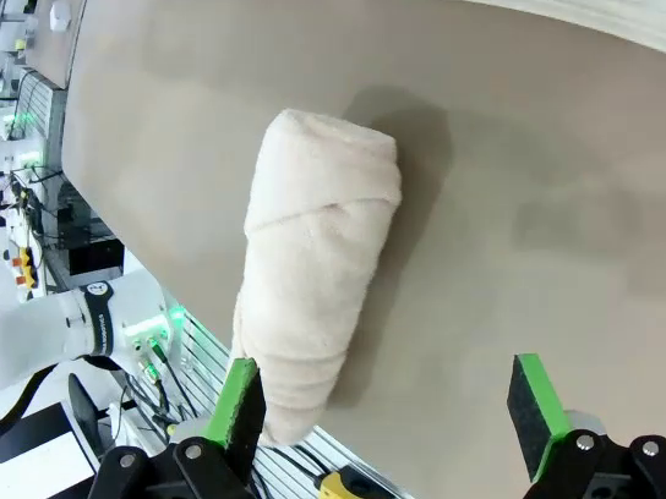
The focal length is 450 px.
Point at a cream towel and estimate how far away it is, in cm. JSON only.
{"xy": [318, 286], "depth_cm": 23.0}
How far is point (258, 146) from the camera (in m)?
0.324
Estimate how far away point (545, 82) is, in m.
0.205
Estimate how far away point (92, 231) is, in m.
1.712
